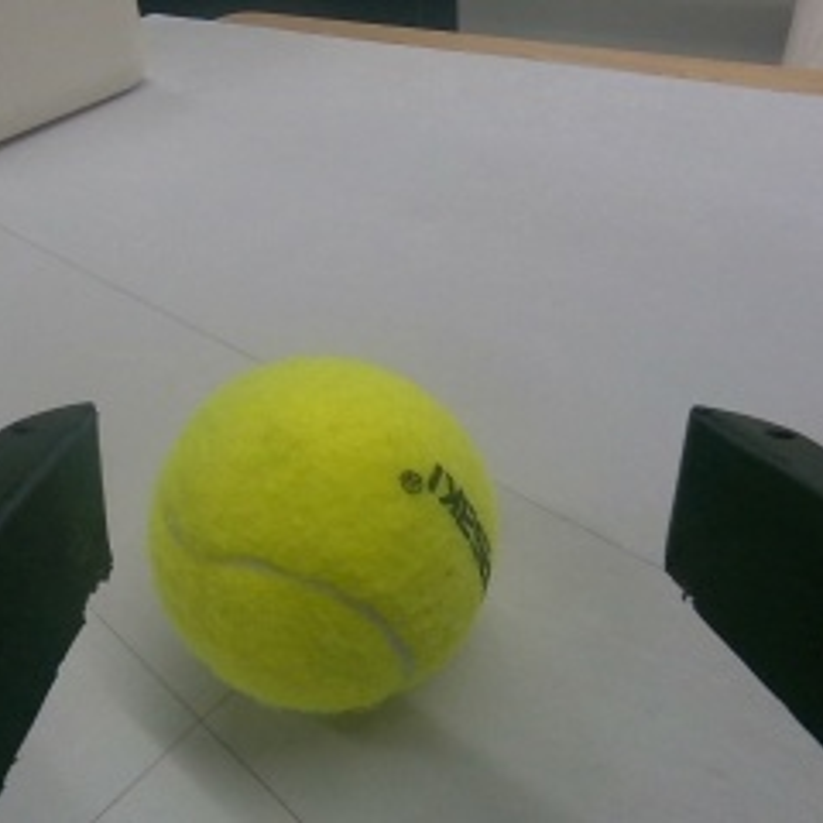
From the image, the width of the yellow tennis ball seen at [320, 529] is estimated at 2.4 inches.
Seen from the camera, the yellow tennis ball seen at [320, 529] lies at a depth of 4.6 inches.
